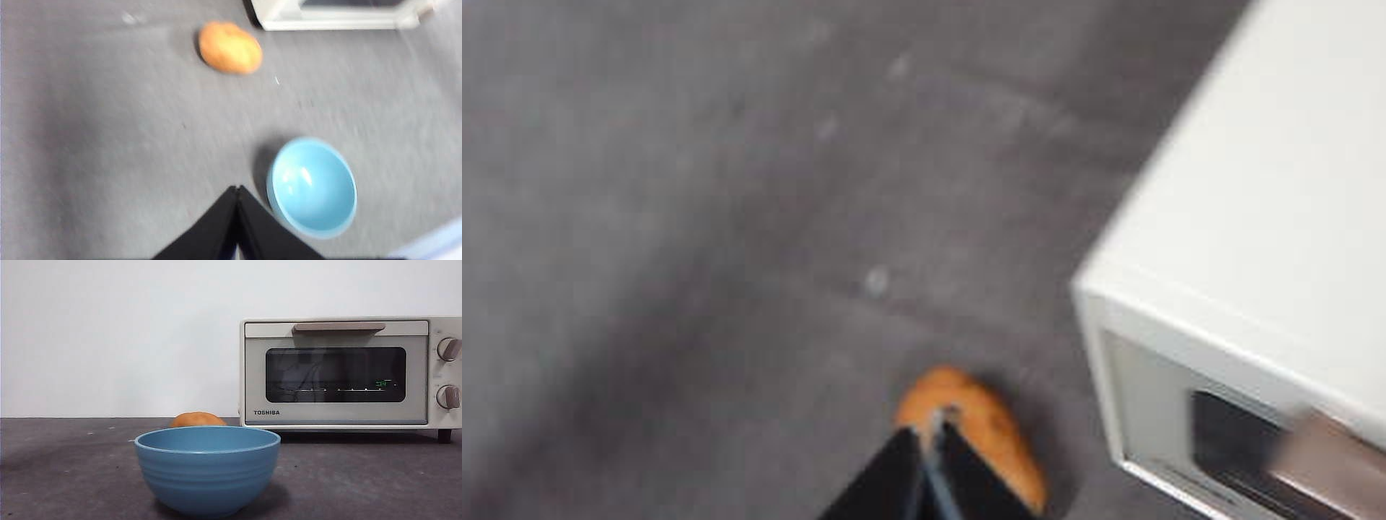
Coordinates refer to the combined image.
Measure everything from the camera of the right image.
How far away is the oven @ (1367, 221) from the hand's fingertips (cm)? Around 23.9cm
